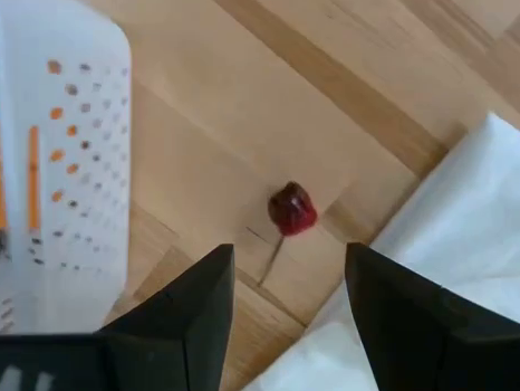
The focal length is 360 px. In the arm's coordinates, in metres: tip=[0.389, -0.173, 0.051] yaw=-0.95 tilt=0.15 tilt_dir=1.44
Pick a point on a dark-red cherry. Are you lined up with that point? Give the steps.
Dark-red cherry: pixel (291, 210)
Going straight down, the gripper lands at: (297, 218)
Offset right in the image ≈ -0.003 m
Offset up in the image ≈ 0.003 m
Image right, in the arm's axes = (cos(yaw), sin(yaw)) = (cos(-0.95), sin(-0.95)) = (0.582, -0.813)
Image up, in the arm's axes = (-sin(yaw), cos(yaw)) = (0.813, 0.582)
Move = offset right · image right + offset up · image up = -0.003 · (0.582, -0.813) + 0.003 · (0.813, 0.582) = (0.001, 0.004) m
New position = tip + move = (0.389, -0.173) + (0.001, 0.004) = (0.390, -0.169) m
Length of the move = √(0.001² + 0.004²) = 0.004 m
Lined up (within 0.02 m)? 0.004 < 0.02, so yes
